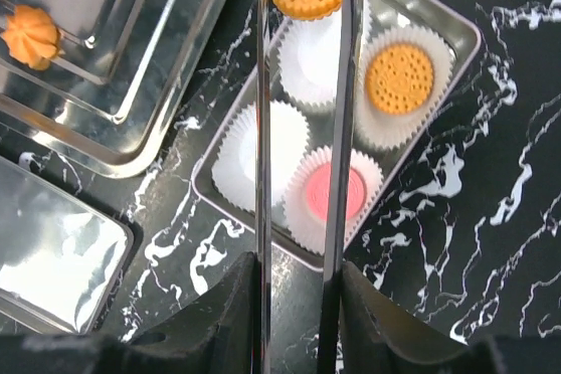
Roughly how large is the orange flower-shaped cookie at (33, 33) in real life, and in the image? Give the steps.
Physical size ~ 4.3 cm
Edges: (14, 57), (48, 15)
Size in the image = sqrt((48 - 14)**2 + (57 - 15)**2) = 54 px
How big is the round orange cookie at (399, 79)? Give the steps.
Physical size ~ 4.9 cm
Edges: (399, 43), (399, 114)
Size in the image = 114 - 43 = 71 px
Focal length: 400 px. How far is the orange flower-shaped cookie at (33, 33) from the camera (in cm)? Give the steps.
Depth = focal length * physical size / size in the image = 400 * 4.3 / 54 = 31.9 cm
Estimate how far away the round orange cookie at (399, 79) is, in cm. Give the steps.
Depth = focal length * physical size / size in the image = 400 * 4.9 / 71 = 27.6 cm
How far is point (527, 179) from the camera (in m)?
0.305
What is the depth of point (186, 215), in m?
0.325
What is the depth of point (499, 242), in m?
0.312
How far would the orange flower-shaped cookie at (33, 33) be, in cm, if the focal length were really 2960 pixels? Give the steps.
Depth = focal length * physical size / size in the image = 2960 * 4.3 / 54 = 235.7 cm
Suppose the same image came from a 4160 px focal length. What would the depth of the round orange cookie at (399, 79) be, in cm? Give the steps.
Depth = focal length * physical size / size in the image = 4160 * 4.9 / 71 = 287.1 cm
